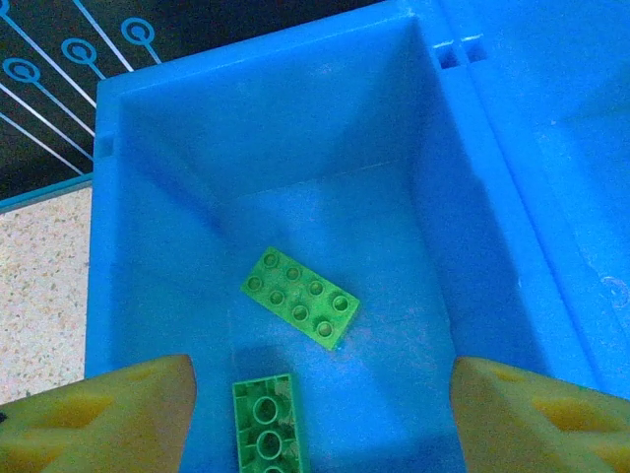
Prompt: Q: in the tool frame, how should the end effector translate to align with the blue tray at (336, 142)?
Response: 0.8 cm right / 1.9 cm up

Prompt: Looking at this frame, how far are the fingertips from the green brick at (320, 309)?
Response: about 11.8 cm

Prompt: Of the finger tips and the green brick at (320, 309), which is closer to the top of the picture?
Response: the green brick at (320, 309)

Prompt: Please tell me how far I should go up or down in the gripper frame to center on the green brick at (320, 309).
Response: 5.9 cm down

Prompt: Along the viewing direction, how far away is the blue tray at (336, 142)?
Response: about 22.5 cm

